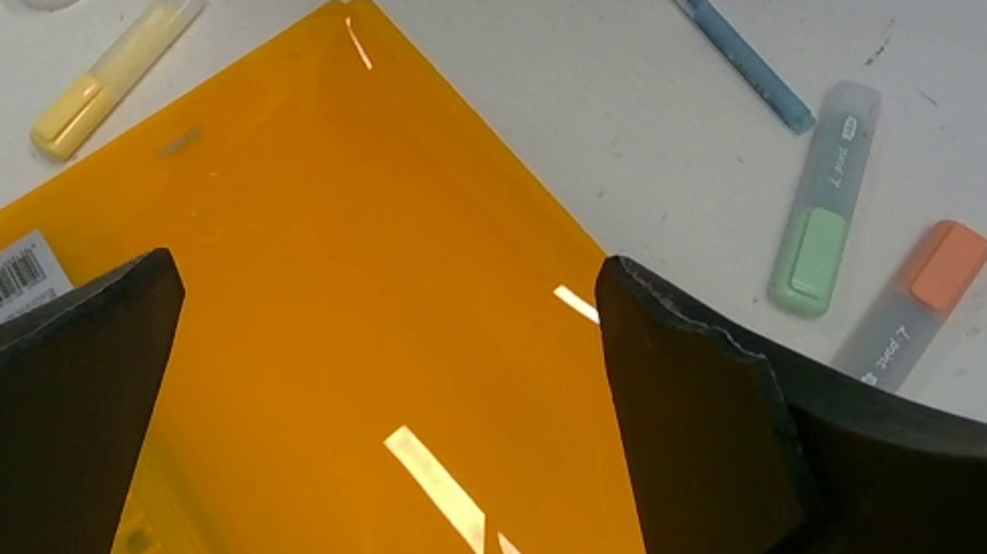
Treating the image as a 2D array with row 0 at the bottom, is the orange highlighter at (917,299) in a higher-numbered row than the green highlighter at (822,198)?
no
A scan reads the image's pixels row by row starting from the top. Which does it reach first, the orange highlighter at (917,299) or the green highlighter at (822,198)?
the green highlighter
